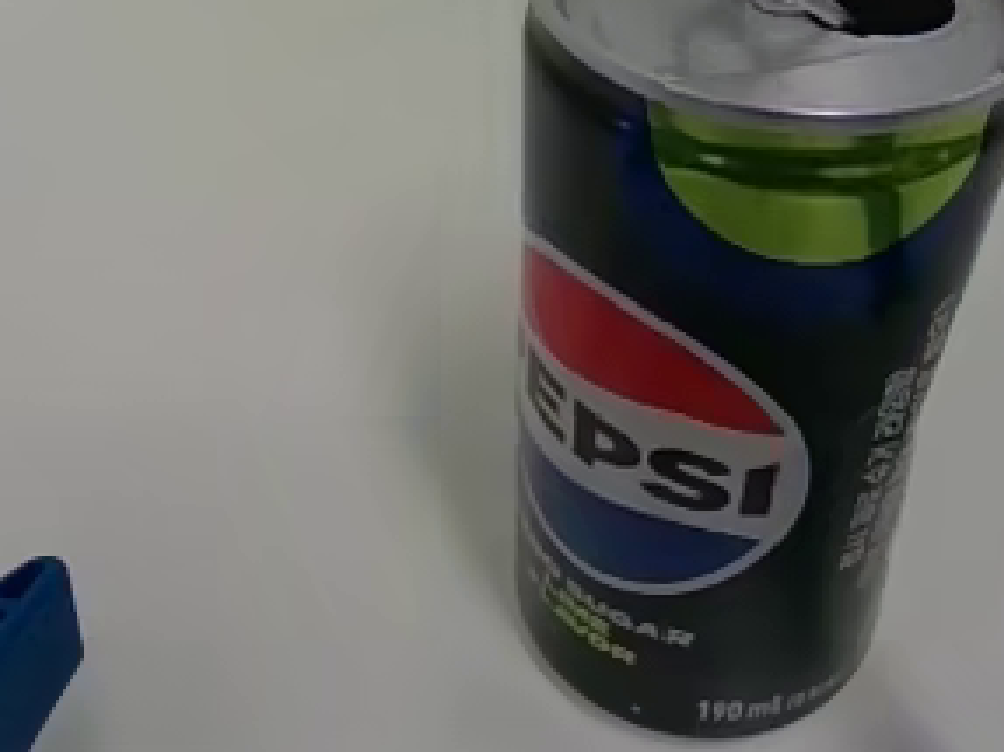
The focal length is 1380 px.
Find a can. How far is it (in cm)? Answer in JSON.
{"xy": [764, 166], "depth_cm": 12.0}
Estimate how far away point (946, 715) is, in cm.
17.8
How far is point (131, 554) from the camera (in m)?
0.193
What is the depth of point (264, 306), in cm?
23.6
